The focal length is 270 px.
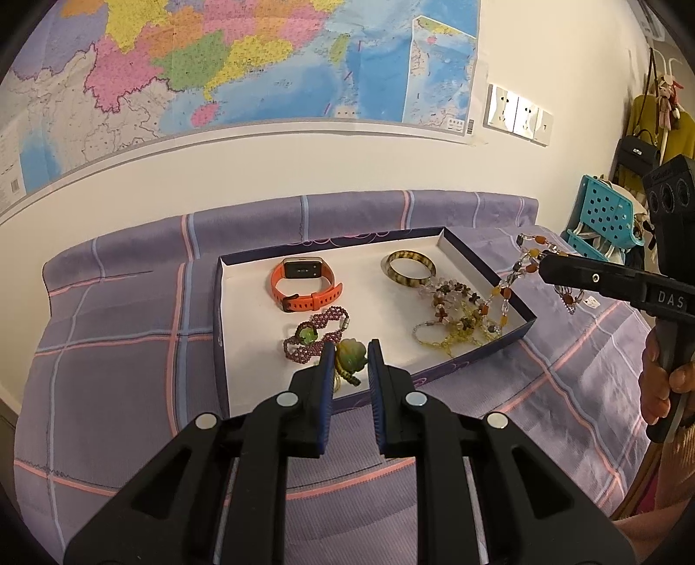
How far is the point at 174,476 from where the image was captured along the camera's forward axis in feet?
0.142

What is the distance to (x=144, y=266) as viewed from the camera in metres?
0.298

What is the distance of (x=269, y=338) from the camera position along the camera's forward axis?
22.6 centimetres

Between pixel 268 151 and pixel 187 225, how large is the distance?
14.7 cm

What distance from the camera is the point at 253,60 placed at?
22.5cm

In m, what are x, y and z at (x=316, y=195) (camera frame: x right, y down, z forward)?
(-0.047, -0.123, 0.370)

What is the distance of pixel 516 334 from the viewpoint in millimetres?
224

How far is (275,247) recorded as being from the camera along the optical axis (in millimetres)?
286

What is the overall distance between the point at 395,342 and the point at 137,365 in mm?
242

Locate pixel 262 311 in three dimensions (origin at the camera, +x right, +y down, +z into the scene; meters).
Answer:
(-0.084, 0.030, 0.249)

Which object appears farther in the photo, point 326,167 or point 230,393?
point 326,167

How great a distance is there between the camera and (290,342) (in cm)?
21.7

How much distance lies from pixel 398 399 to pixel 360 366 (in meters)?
0.039

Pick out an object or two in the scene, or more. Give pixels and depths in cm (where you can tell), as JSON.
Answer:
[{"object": "green carved pendant", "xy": [351, 354], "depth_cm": 11.7}, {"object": "mottled bangle", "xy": [411, 267]}, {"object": "maroon beaded bracelet", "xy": [313, 335]}, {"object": "bed", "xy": [130, 348], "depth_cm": 18.6}, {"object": "shallow white-lined box", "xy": [223, 304]}, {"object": "orange smartwatch", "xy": [304, 283], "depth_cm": 28.5}]

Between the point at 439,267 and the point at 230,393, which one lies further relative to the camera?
the point at 439,267

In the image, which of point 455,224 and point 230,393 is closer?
point 230,393

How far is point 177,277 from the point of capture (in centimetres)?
26.5

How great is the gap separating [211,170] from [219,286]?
17.0cm
